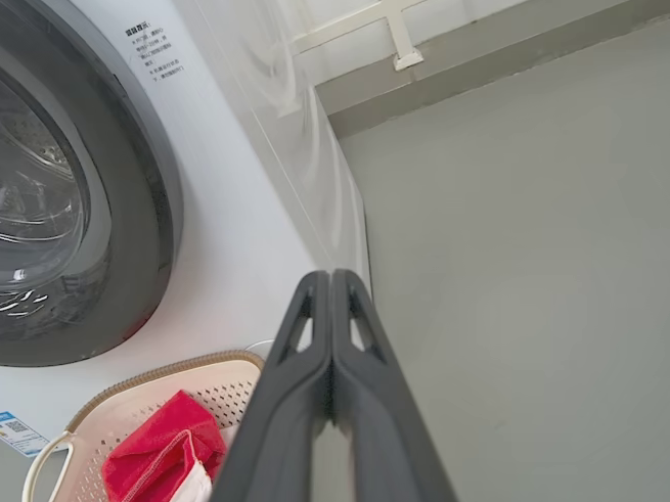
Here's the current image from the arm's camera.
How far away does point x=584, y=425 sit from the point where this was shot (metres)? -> 0.516 metres.
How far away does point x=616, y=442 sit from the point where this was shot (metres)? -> 0.491 metres.
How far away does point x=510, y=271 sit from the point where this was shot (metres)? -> 0.731 metres.
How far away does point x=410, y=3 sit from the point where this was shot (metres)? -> 1.230 metres.
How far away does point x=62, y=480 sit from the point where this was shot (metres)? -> 0.583 metres.
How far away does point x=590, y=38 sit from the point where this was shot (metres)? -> 1.156 metres.
